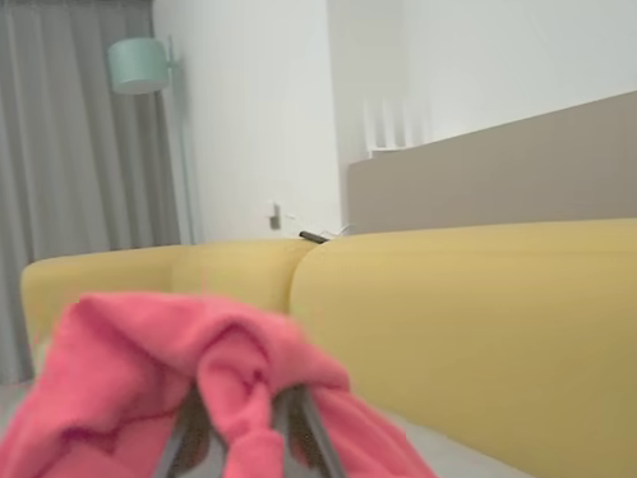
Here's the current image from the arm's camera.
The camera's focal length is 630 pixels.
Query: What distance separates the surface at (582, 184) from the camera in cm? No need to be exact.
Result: 123
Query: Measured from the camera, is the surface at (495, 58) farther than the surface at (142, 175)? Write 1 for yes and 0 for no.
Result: 0
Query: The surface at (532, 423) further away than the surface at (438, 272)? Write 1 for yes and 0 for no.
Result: 0
